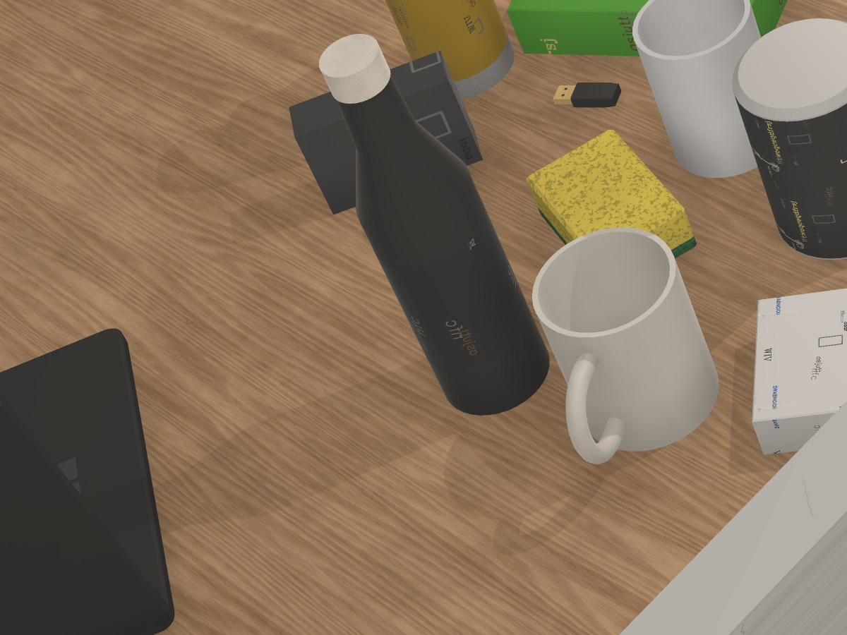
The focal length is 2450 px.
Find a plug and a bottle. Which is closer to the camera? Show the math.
Plug: pixel (588, 94), depth ≈ 143.0 cm
Bottle: pixel (435, 240), depth ≈ 120.3 cm
Compare the depths: 120.3 < 143.0
Closer to the camera: bottle
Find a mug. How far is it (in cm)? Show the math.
Pixel: (634, 361)
Edges: (594, 231), (655, 448)
Apparent span = √((655 − 594)² + (448 − 231)²) = 225 px
True span ≈ 11.4 cm
Depth = focal length × true span / apparent span = 2450 × 11.4 / 225 = 124.1 cm
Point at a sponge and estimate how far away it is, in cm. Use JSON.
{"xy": [608, 195], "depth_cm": 133.3}
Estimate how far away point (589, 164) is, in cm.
135.5
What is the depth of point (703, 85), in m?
1.308
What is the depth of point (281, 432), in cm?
133.5
